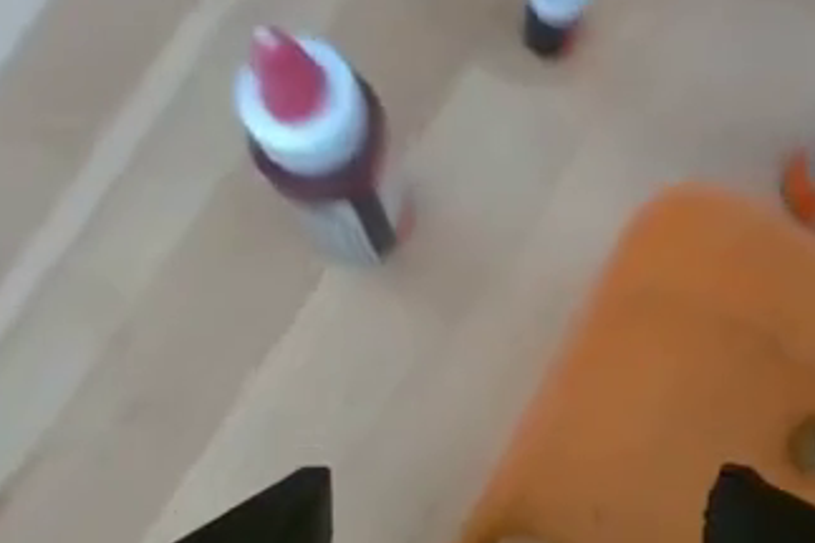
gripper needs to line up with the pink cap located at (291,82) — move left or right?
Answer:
left
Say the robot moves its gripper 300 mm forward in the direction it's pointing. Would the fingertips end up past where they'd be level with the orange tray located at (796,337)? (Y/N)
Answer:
Y
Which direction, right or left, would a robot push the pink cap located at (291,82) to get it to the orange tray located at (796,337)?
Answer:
right
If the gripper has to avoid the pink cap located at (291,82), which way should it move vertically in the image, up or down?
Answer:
down
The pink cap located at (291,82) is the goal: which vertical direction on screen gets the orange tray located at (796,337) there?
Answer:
up
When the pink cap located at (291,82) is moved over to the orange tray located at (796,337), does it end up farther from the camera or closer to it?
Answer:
farther
